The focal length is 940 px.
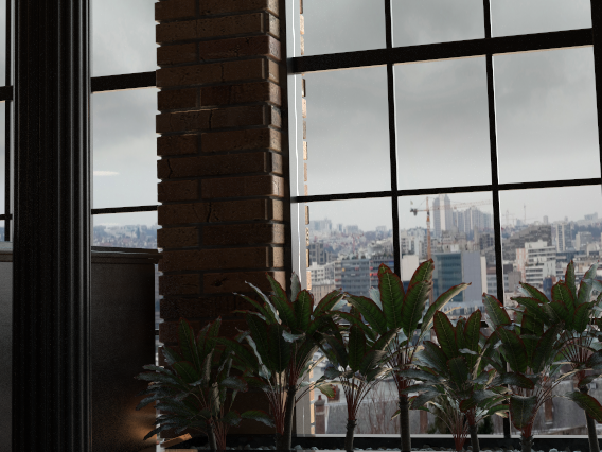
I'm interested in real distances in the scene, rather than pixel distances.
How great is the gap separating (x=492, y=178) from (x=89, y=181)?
59.8 inches

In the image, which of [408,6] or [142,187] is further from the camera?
[142,187]

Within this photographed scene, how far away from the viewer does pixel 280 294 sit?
319 centimetres

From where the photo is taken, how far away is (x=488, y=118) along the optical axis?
3.49 meters

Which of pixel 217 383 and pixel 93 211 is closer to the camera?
pixel 217 383

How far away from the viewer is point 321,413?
366 cm

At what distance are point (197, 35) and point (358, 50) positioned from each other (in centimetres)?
63

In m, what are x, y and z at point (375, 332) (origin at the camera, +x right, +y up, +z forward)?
(0.26, -0.37, 3.31)

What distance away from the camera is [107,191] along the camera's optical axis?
402 centimetres

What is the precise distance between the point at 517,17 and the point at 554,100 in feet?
1.15

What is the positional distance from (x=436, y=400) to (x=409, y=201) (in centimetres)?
75

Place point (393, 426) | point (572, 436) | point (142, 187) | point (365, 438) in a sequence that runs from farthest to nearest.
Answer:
point (142, 187)
point (393, 426)
point (365, 438)
point (572, 436)

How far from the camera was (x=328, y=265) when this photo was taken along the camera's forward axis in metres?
3.68

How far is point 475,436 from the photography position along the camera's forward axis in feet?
9.75

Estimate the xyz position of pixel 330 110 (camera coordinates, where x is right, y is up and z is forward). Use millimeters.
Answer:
(115, 454, 3704)

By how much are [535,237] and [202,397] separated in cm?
131

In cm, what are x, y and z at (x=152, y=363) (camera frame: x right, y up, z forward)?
(-55, -51, 360)

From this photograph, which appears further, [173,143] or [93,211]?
[93,211]

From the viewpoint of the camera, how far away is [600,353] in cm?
276

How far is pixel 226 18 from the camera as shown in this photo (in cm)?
365

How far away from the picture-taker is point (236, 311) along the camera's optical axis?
3.40m

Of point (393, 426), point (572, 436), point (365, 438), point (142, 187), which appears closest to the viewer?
point (572, 436)

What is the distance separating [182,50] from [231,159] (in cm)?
49
